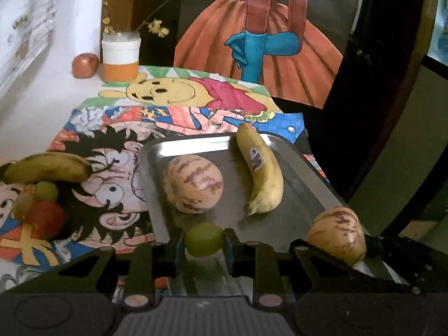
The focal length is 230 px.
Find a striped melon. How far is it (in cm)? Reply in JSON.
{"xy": [193, 184], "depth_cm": 18.1}
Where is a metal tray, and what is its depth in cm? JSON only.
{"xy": [299, 174], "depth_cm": 27.2}
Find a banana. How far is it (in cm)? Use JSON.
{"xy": [262, 171], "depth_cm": 22.5}
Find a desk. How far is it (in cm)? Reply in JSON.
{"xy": [47, 101], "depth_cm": 34.2}
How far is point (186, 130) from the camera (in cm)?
31.4
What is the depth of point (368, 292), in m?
0.051
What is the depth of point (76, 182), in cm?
20.4
